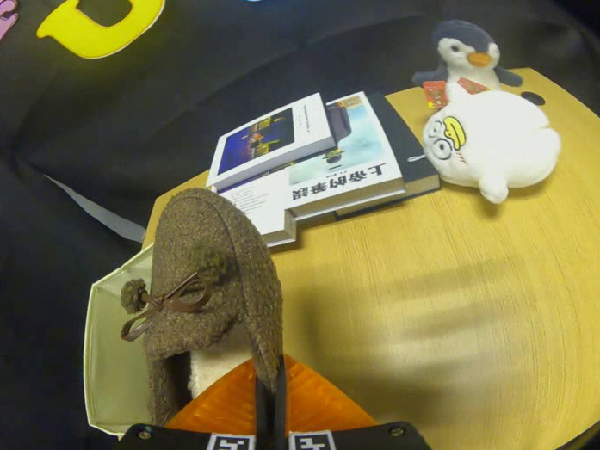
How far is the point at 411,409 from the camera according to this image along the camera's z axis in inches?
9.10

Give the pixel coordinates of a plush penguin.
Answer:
[466, 53]

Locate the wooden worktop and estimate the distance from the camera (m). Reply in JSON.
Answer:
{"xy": [487, 316], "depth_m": 0.251}

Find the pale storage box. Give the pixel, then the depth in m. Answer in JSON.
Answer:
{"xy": [111, 359], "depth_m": 0.309}

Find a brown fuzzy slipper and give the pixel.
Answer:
[210,274]

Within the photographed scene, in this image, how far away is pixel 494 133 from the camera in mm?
260

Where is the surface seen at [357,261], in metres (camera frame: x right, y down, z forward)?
(0.079, 0.056, 0.376)

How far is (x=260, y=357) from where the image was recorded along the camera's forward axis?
0.11m

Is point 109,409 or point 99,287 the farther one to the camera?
point 99,287

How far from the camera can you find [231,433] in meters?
0.07

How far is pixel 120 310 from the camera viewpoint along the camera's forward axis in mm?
383

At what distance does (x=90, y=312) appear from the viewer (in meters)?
0.33

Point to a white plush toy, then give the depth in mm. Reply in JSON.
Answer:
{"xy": [491, 144], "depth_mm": 264}

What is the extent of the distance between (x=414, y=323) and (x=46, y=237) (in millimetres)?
1089

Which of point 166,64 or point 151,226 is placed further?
point 151,226

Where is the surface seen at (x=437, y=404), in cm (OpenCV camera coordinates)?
(16.0, 21.8, 22.1)

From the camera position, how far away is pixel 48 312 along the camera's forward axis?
60.3 centimetres

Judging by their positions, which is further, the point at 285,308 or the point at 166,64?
the point at 166,64

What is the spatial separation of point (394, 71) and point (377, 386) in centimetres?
70.7

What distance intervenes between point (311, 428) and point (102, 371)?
391mm

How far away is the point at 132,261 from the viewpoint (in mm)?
342

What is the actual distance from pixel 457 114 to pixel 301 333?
1.290 ft
